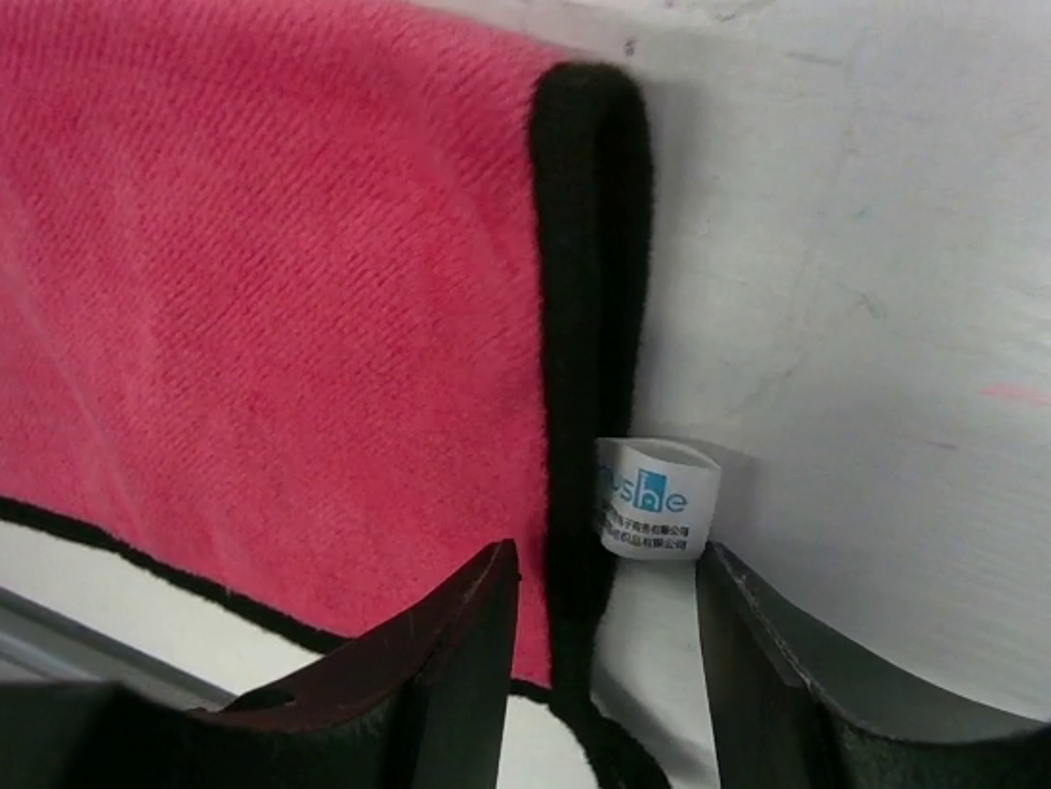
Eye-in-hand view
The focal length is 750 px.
[INFO] grip width for the white tag: 2.2cm
[INFO] lens-to-cloth distance: 13.8cm
[INFO] sensor-to-white tag distance: 13.5cm
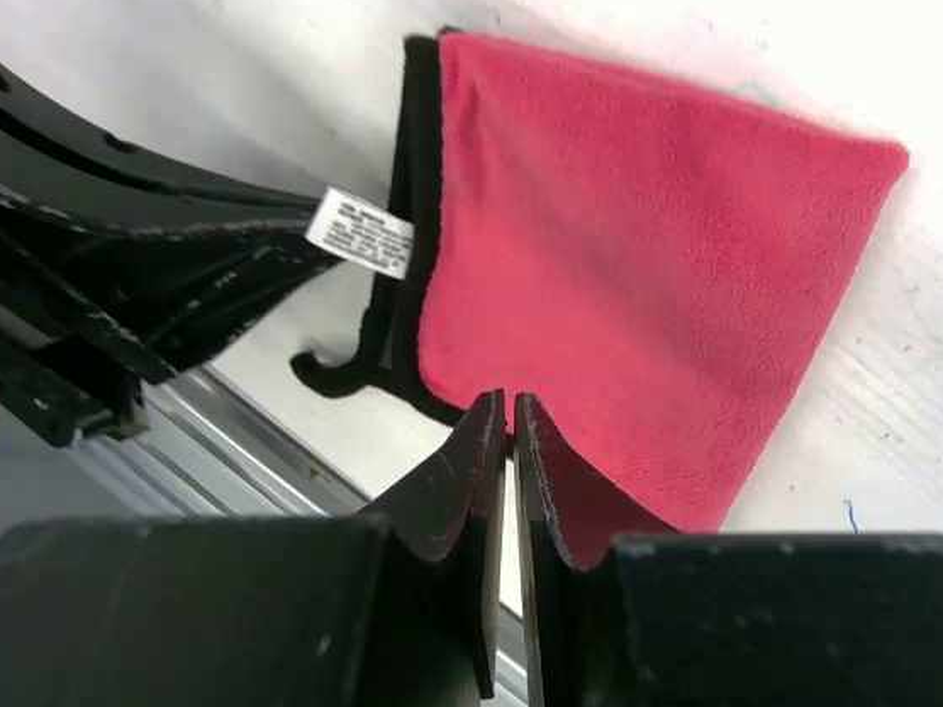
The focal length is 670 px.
[INFO] grip width for the small white tag: 1.9cm
[INFO] lens-to-red cloth distance: 20.6cm
[INFO] sensor-to-small white tag distance: 22.2cm
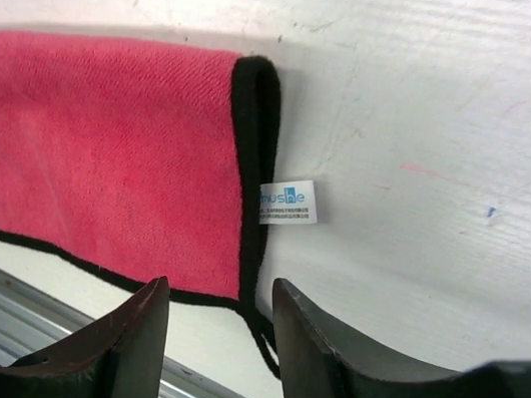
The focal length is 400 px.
[INFO] lens-to-white tag distance: 19.2cm
[INFO] sensor-to-towel distance: 22.2cm
